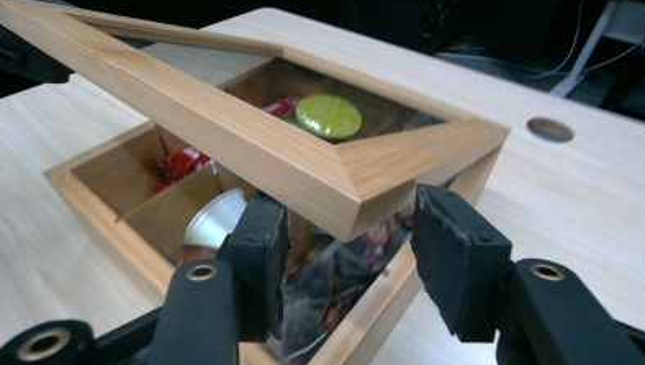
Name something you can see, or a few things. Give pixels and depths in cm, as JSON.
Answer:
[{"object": "silver capsule", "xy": [211, 220], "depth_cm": 23.3}]

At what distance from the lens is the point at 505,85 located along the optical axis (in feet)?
1.584

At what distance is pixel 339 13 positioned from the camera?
1.870m

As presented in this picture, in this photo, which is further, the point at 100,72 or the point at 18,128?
the point at 18,128

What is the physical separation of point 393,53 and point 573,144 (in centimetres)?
28.0

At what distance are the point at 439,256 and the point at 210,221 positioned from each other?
18.1 cm

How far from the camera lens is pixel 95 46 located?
16.6 centimetres

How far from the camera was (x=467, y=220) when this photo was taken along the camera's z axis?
0.259 feet

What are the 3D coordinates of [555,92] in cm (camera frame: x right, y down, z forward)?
(109.4, -42.2, 166.9)

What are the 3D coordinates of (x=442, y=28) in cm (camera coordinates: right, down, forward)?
(64.8, -82.9, 192.5)

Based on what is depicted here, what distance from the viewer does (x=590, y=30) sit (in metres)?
1.658

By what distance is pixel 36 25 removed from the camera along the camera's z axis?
17.5 centimetres

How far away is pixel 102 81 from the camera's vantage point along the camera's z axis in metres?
0.160

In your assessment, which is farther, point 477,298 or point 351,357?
point 351,357

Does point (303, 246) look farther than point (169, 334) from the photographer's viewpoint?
Yes

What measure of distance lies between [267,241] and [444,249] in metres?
0.040

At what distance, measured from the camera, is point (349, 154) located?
0.115m

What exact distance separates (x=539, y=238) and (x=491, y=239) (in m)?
0.269
